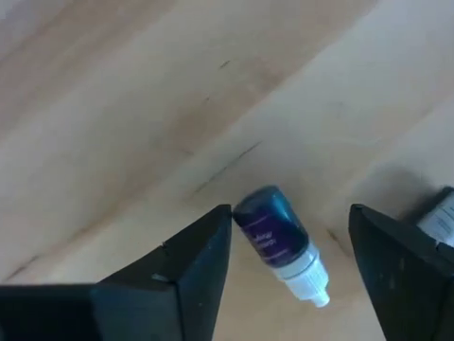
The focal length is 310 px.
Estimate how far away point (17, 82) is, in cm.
10.0
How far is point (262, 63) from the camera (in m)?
0.111
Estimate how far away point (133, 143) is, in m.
0.108
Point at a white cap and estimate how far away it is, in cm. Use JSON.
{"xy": [304, 276], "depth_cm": 9.7}
